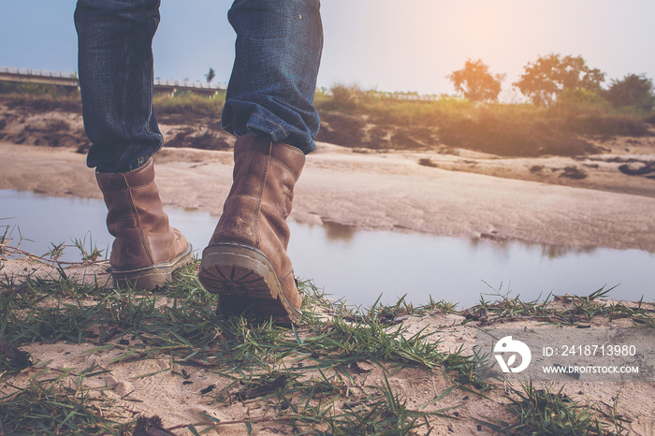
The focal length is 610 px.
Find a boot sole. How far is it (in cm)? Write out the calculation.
Location: (245, 282)
Opposite edges: (203, 251), (298, 320)
Size in pixels = sqrt((298 - 203)**2 + (320 - 251)**2) = 117 px
Physical size ~ 13.7 cm
Depth = focal length * physical size / size in pixels = 610 * 13.7 / 117 = 71.4 cm
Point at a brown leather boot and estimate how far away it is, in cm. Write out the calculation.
Location: (256, 233)
Opposite edges: (249, 310), (264, 138)
Size in pixels = sqrt((264 - 249)**2 + (310 - 138)**2) = 173 px
Physical size ~ 21.4 cm
Depth = focal length * physical size / size in pixels = 610 * 21.4 / 173 = 75.5 cm
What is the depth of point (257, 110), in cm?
74.0
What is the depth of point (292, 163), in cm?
79.5
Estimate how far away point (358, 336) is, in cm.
74.4
